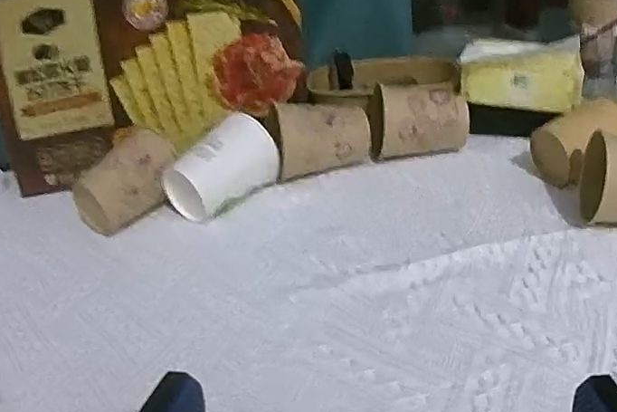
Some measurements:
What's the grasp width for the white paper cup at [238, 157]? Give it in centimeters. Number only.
6.4

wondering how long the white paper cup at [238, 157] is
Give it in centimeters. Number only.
11.0

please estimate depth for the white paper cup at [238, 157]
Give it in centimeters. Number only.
48.1

